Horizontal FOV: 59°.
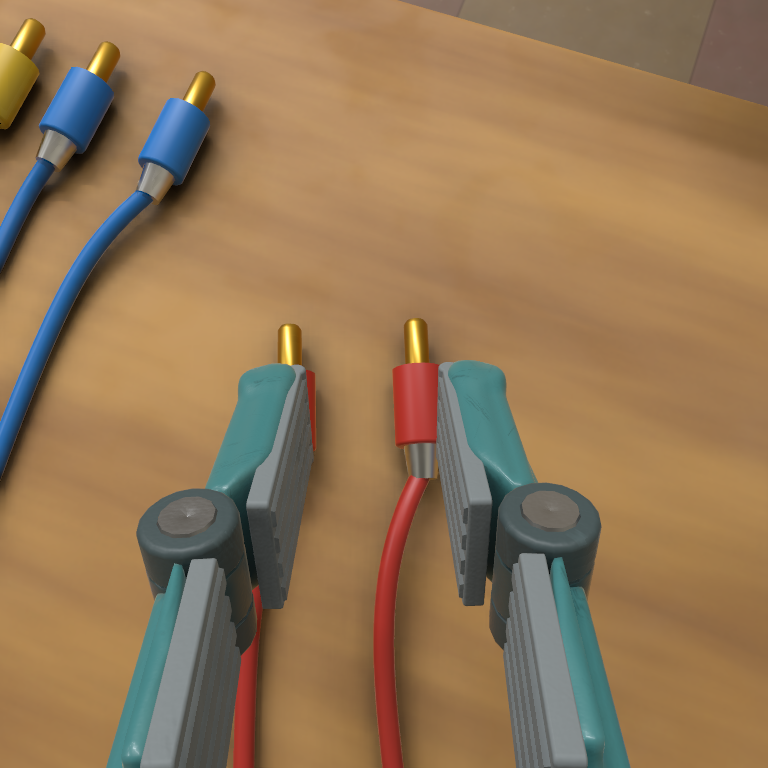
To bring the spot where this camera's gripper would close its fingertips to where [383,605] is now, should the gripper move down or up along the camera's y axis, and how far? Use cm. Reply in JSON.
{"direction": "down", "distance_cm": 4.9}

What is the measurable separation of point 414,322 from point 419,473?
0.154 ft

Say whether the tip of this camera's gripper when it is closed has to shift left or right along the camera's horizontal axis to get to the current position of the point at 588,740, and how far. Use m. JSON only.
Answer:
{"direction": "right", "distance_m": 0.024}

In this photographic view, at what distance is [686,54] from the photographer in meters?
1.092

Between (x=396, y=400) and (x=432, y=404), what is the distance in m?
0.011

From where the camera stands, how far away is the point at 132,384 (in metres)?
0.223

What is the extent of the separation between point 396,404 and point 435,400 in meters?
0.012

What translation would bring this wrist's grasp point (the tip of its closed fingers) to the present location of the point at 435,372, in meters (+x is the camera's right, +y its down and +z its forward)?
(0.018, -0.017, 0.071)

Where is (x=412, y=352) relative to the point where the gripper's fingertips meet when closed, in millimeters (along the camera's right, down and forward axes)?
(11, -23, 75)

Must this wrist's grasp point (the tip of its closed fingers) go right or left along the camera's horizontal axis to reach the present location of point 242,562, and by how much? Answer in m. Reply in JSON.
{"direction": "left", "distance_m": 0.019}

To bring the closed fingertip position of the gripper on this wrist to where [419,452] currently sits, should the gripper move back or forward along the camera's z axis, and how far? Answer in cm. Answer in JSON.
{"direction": "forward", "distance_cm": 6.6}

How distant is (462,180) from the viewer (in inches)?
9.35

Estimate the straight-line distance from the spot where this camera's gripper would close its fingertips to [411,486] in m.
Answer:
0.068

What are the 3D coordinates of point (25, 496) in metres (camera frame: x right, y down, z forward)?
(-0.113, 0.035, 0.215)

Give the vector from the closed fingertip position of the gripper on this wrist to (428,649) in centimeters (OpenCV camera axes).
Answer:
(1.5, 6.4, 6.5)

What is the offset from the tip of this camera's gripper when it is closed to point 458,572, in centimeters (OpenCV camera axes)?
(1.5, 1.9, -1.8)

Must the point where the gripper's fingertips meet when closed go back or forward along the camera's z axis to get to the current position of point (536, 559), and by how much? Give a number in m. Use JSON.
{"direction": "back", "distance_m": 0.042}

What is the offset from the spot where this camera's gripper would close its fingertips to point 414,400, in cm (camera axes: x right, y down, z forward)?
(1.1, -0.9, 6.7)

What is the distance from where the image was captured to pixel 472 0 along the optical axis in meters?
1.128

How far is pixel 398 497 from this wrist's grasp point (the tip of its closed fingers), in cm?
7.9
